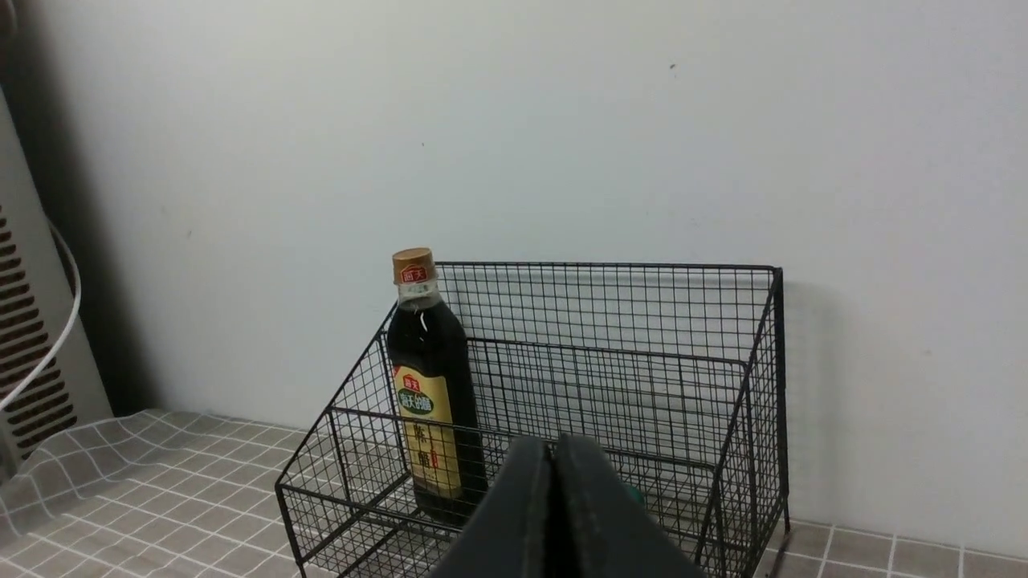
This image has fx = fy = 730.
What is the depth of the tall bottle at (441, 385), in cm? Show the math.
Physical size ≈ 6.4 cm
Edges: (396, 394), (471, 380)
Size in pixels = √((471 − 396)² + (394 − 380)²) = 76 px
Distance = focal length × physical size ÷ size in pixels = 730 × 6.4 ÷ 76 = 61.5 cm
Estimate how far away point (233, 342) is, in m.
0.87
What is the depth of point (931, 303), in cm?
50.4
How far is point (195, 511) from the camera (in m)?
0.73
